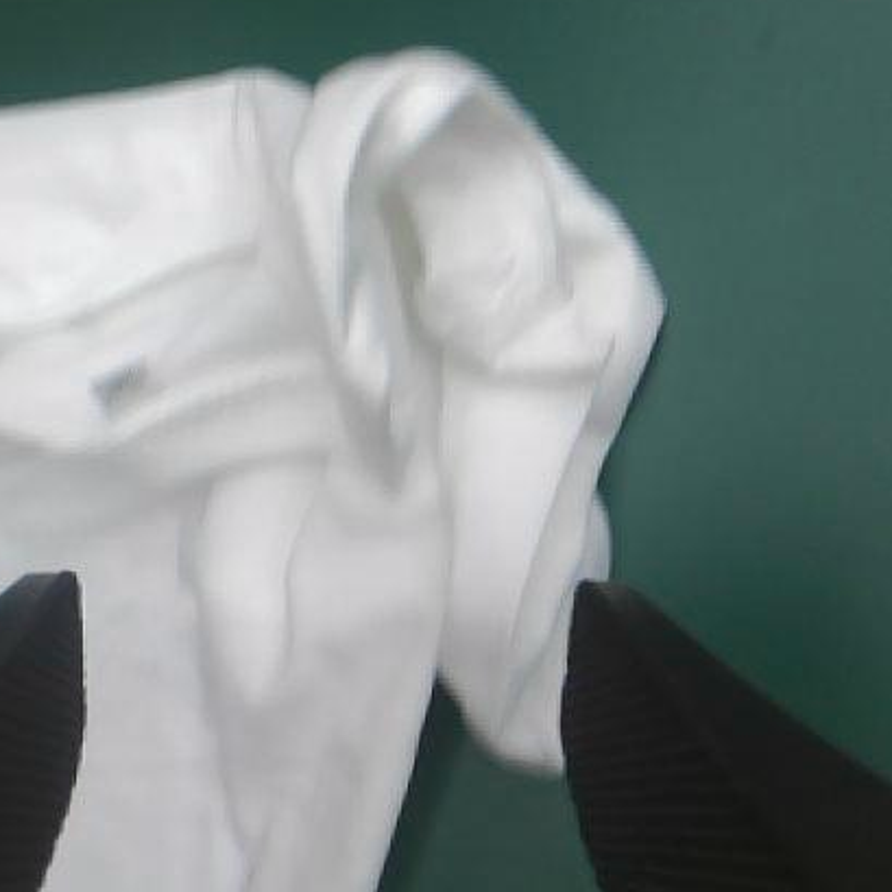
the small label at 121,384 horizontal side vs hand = left
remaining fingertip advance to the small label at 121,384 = 17.8 centimeters
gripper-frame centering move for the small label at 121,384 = left: 5.5 centimeters / down: 3.7 centimeters
